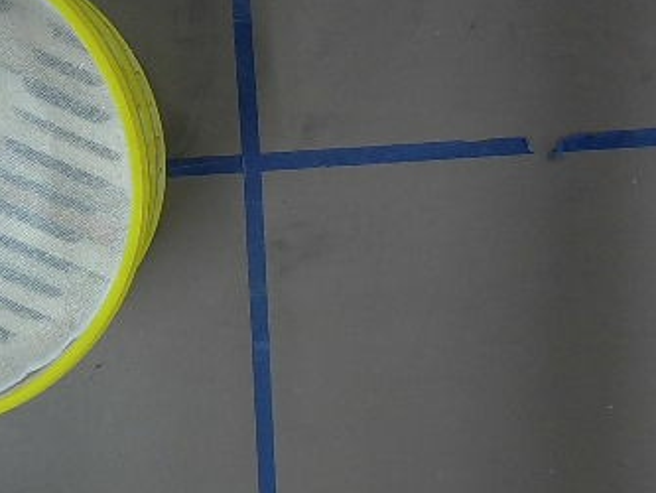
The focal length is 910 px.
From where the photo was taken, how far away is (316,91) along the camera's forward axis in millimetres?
497

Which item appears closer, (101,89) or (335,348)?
(101,89)

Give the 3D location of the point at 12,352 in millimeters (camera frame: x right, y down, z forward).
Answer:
(-145, 49, 411)

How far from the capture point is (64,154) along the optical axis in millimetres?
402

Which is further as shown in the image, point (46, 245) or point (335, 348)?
point (335, 348)

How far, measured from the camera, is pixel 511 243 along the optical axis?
0.526 m

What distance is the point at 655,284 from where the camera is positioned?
540mm

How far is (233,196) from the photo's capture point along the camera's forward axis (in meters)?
0.501

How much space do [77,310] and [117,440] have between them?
133 mm

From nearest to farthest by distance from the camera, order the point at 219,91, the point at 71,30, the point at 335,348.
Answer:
the point at 71,30, the point at 219,91, the point at 335,348

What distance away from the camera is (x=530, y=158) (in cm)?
51.8

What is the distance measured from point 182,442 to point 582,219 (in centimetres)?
25.9

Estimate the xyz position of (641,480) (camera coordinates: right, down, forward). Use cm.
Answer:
(18.2, 13.6, 56.0)

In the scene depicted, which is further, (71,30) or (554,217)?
(554,217)

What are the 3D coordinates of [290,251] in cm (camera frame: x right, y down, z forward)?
(-2.1, 0.3, 51.0)

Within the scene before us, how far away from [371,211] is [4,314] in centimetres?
20.7

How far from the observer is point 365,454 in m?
0.537

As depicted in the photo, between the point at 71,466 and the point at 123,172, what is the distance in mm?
202

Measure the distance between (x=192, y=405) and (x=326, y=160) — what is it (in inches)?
6.24

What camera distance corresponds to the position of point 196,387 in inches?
20.37

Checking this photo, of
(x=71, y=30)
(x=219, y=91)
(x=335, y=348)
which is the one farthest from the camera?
(x=335, y=348)

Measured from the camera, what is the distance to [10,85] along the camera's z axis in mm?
393

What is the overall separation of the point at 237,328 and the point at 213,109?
0.406ft
